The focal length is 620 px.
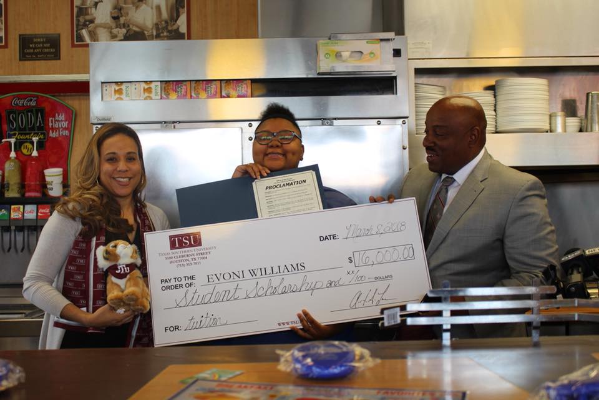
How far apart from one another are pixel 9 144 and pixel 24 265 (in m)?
0.77

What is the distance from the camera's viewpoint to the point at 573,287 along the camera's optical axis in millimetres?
2893

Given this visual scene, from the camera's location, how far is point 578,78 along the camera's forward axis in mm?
3703

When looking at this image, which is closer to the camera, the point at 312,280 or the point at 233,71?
the point at 312,280

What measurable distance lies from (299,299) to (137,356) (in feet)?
2.13

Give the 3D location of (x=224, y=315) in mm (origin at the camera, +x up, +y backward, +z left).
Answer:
(-368, -1971, 239)

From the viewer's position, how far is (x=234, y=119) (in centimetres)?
317

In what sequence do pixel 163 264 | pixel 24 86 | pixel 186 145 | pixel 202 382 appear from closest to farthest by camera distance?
1. pixel 202 382
2. pixel 163 264
3. pixel 186 145
4. pixel 24 86

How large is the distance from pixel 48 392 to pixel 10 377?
8 cm

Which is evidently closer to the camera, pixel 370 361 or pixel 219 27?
pixel 370 361

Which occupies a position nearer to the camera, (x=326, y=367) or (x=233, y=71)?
(x=326, y=367)

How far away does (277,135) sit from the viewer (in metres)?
2.41

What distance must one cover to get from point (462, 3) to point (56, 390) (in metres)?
2.95

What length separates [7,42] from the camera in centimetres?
393

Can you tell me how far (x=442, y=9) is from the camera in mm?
3383

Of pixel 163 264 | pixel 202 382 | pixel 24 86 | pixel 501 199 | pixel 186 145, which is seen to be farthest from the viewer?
pixel 24 86

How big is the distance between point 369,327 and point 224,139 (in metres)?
1.19

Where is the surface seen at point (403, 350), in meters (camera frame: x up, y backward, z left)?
(-0.36, -1.47, -0.25)

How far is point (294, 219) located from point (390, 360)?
2.68 ft

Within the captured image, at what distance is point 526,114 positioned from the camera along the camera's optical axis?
3352mm

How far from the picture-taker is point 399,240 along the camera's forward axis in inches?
82.1

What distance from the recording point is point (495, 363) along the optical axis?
132cm

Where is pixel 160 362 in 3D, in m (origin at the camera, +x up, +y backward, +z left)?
(-0.37, -1.41, 0.32)
